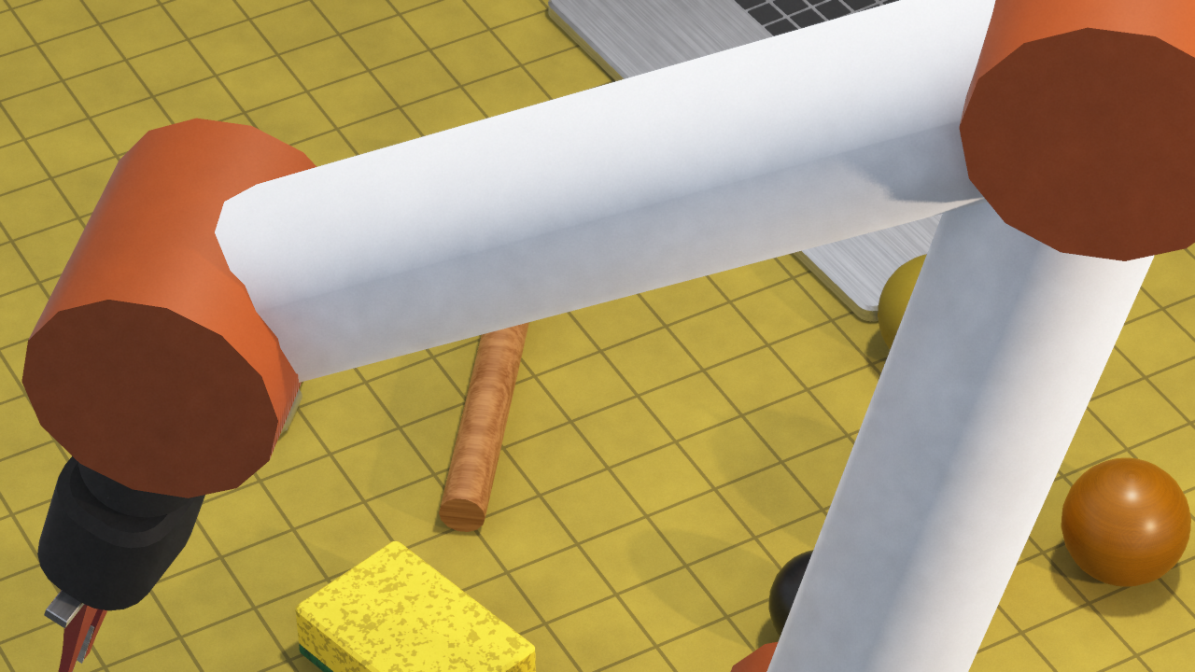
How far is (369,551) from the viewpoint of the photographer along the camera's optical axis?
6.030 feet

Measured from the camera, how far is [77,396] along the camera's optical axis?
1.353 meters

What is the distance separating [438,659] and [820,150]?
0.553 meters

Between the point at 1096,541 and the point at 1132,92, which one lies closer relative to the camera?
the point at 1132,92

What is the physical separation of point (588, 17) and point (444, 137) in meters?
0.845

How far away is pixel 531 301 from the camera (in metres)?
1.316

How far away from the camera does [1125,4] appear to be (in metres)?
1.192

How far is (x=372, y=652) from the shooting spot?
68.40 inches

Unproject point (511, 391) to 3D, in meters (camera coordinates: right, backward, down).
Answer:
(-0.047, -1.904, 0.030)

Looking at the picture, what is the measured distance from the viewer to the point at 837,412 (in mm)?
1914

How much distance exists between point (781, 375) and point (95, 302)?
68.6 cm

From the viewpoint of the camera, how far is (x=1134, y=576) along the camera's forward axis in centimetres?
178.2

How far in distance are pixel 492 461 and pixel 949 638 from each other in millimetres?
477

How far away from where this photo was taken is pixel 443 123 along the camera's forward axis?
2.105 m

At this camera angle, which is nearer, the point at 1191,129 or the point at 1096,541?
the point at 1191,129

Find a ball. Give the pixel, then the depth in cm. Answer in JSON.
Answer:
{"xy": [1126, 522], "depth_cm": 176.9}

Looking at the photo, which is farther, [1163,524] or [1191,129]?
[1163,524]

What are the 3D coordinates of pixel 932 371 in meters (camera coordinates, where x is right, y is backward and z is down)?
(0.129, -1.338, 0.014)
